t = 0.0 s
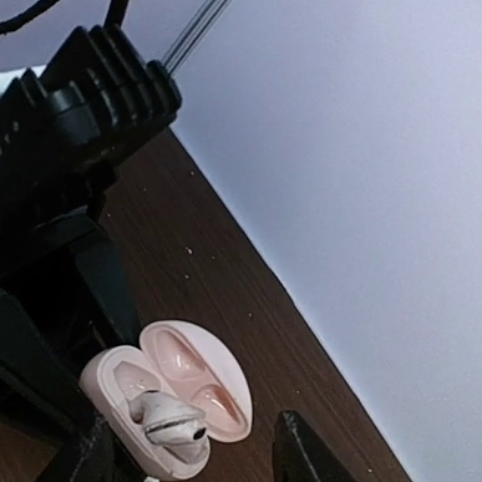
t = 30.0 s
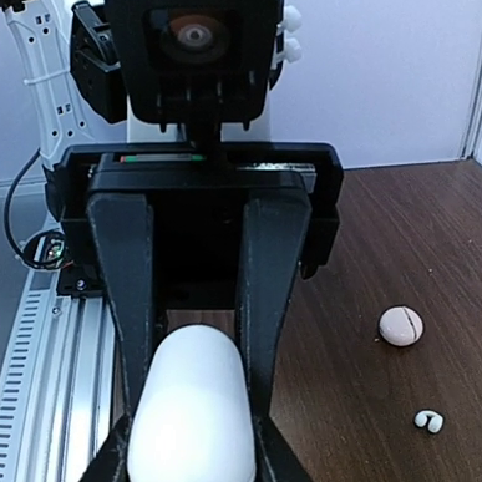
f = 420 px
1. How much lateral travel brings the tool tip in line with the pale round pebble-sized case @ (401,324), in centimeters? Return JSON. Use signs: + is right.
{"right_cm": 23.4}
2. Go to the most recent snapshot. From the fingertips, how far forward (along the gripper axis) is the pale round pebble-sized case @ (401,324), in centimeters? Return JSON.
{"value_cm": 26.5}
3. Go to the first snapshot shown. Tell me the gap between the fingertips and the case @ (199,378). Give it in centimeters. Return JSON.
{"value_cm": 3.2}
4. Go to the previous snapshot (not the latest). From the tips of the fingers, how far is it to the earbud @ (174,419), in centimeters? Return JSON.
{"value_cm": 1.4}
